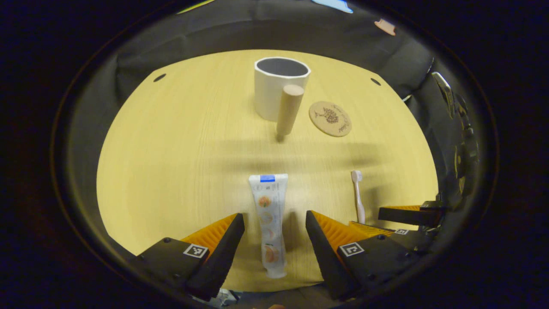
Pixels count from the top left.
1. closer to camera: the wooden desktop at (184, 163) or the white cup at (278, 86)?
The white cup
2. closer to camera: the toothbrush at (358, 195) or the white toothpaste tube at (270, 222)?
The white toothpaste tube
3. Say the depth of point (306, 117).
About 22.4 cm
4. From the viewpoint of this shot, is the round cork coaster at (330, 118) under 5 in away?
No
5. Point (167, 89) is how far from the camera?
About 23.7 cm
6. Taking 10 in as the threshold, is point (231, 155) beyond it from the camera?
No
